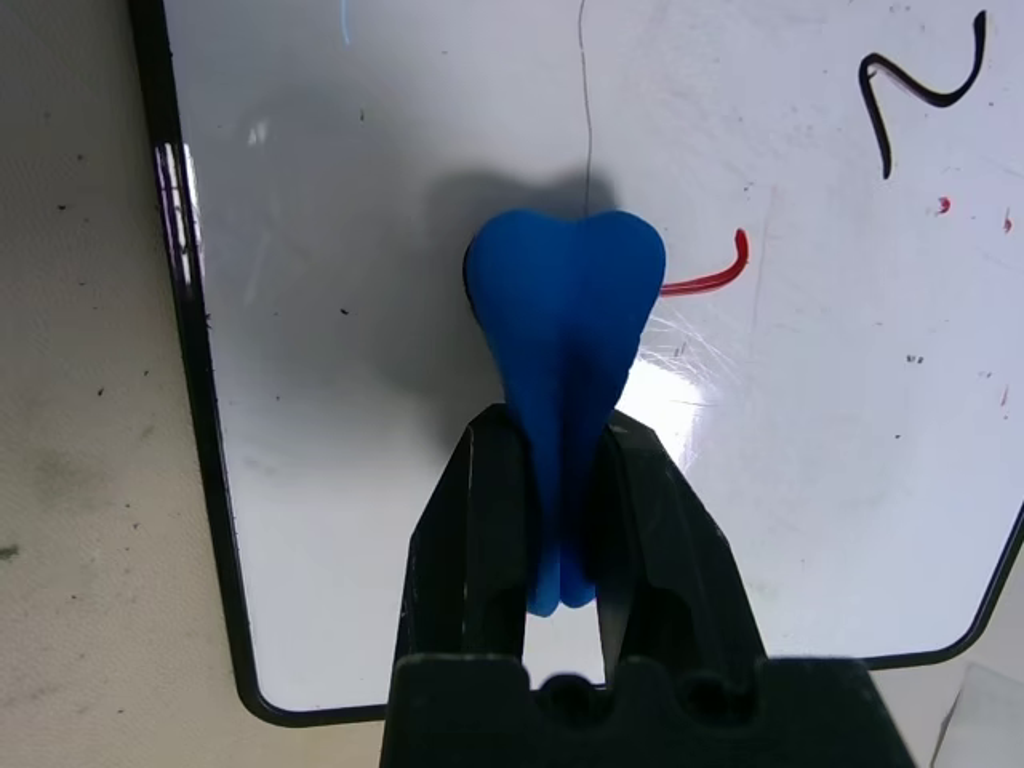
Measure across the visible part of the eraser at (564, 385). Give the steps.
Actual size ≈ 6.9 cm
Edge pixels: (564, 220), (564, 604)
Apparent size = 604 - 220 = 384 px
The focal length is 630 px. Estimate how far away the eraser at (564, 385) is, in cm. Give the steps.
Distance from the camera = focal length * actual size / apparent size = 630 * 6.9 / 384 = 11.3 cm
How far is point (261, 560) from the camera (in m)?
0.15
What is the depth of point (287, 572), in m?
0.15
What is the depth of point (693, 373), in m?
0.15
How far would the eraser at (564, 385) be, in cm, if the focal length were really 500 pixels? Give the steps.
Distance from the camera = focal length * actual size / apparent size = 500 * 6.9 / 384 = 9.0 cm
